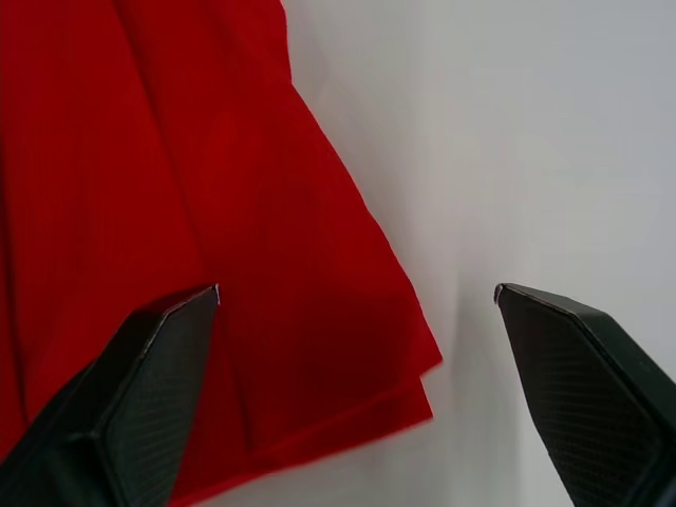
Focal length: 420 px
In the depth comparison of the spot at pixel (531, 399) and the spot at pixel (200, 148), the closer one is the spot at pixel (531, 399).
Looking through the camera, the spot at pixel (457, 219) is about 12.7 cm away.
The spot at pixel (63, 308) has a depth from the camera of 10.8 cm.
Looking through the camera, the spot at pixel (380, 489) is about 10.1 cm away.
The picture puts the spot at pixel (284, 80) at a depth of 13.3 cm.
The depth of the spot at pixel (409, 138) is 13.8 cm.
